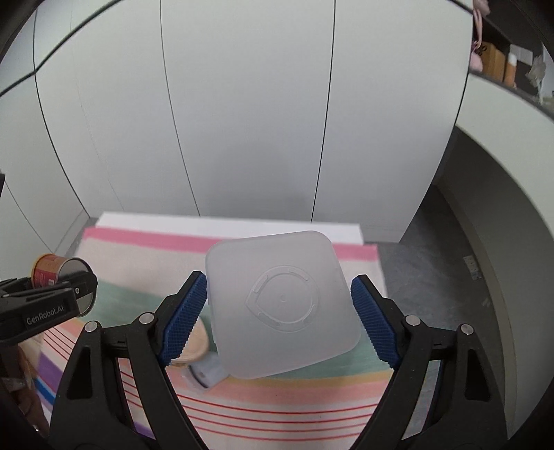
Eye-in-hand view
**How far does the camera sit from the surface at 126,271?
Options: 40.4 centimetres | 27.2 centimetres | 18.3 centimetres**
27.2 centimetres

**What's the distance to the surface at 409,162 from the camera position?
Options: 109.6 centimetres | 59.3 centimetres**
59.3 centimetres

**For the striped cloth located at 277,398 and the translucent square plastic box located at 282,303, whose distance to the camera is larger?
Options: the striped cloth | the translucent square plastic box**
the striped cloth

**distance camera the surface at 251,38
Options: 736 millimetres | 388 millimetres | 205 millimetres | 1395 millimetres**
388 millimetres

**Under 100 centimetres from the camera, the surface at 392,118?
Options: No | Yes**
Yes

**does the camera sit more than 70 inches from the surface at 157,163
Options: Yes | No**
No

